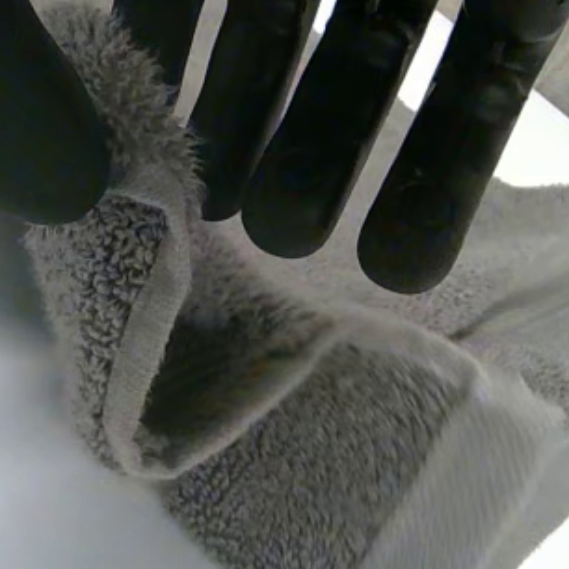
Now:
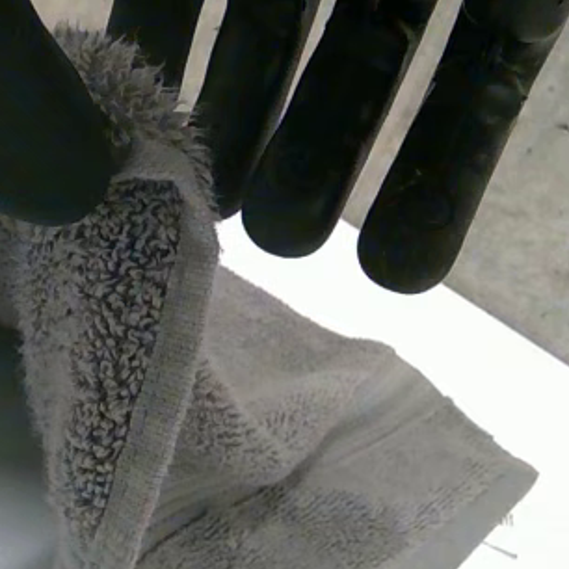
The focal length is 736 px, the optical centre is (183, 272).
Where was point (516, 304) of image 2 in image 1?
out of view
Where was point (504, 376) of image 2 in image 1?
out of view
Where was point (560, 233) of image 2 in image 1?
out of view
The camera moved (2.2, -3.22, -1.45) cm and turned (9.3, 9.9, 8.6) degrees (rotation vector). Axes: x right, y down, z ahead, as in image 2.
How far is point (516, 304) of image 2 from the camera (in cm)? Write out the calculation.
In image 1: out of view, so can't triangulate
Estimated depth ≈ 64.1 cm
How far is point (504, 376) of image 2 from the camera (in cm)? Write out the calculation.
In image 1: out of view, so can't triangulate
Estimated depth ≈ 56.2 cm
